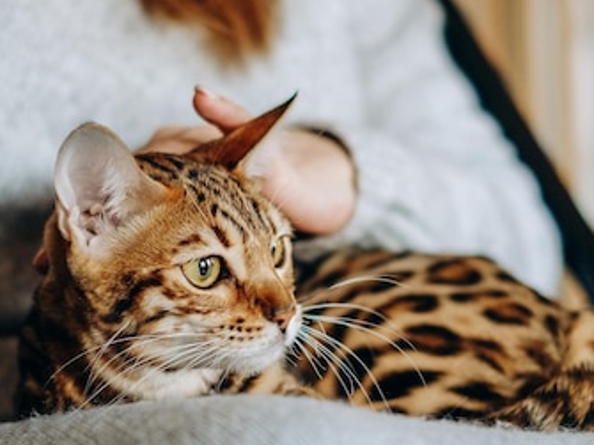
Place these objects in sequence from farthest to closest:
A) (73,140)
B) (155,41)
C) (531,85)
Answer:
(531,85)
(155,41)
(73,140)

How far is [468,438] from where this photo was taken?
0.64 m

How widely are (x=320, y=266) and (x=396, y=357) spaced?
189 mm

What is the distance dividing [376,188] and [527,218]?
22 cm

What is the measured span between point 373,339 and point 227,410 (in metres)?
0.28

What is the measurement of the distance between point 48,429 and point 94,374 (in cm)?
14

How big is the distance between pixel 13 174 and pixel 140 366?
22 cm

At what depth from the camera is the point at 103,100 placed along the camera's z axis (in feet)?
3.35

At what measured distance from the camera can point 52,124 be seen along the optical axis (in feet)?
3.28

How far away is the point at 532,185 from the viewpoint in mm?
1227

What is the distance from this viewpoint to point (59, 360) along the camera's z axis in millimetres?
857

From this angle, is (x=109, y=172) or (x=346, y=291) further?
(x=346, y=291)

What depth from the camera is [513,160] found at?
1.25 meters

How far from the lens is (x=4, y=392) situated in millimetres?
990

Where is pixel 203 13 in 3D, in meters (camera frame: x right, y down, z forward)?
(-0.08, -0.18, 1.07)

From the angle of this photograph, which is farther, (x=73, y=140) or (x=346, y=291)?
(x=346, y=291)

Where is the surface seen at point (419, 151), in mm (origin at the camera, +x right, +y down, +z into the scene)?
(121, -70, 1206)

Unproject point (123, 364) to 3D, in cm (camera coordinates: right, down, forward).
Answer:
(-12, 10, 85)

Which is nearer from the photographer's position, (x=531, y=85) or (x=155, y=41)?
(x=155, y=41)

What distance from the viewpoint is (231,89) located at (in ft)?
3.62

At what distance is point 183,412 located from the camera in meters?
0.64

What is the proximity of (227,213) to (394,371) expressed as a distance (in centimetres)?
16

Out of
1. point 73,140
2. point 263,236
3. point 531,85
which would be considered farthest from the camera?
point 531,85
